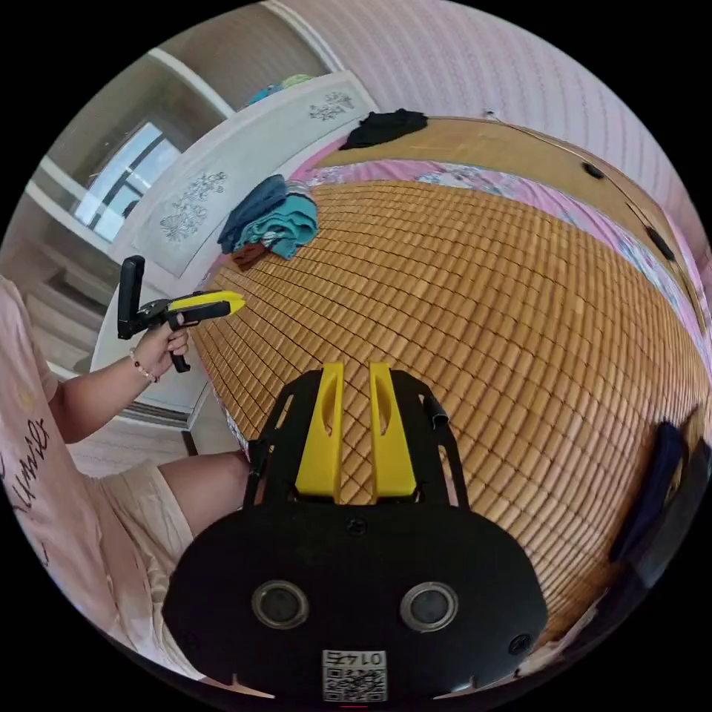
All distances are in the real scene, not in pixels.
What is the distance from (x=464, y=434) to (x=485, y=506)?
0.121 m

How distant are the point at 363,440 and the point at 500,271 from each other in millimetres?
419

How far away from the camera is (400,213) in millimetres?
488

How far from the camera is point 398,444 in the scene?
0.072 m

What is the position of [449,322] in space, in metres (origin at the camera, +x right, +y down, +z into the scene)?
(0.164, -0.075, 0.353)

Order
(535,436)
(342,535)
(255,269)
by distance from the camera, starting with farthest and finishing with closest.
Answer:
(255,269) → (535,436) → (342,535)

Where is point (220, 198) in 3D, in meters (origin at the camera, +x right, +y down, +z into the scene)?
(-0.739, -0.882, 0.756)

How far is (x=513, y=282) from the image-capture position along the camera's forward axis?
1.051 feet

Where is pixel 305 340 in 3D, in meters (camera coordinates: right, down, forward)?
(-0.120, -0.051, 0.462)

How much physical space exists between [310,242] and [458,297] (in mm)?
488

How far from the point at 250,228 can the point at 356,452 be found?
712 millimetres

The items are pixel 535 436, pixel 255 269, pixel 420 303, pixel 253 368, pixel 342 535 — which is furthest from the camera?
pixel 255 269

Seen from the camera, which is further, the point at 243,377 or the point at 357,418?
the point at 243,377

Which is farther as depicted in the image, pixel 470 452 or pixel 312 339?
pixel 312 339

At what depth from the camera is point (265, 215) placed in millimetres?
514

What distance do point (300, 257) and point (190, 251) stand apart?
814mm

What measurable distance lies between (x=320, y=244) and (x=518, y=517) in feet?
2.562

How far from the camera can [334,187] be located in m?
0.690

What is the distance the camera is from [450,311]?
1.176 ft

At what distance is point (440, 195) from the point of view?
459 millimetres

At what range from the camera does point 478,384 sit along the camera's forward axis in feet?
0.993

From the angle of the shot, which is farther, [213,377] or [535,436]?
[213,377]

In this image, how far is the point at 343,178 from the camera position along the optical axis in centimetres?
69.6
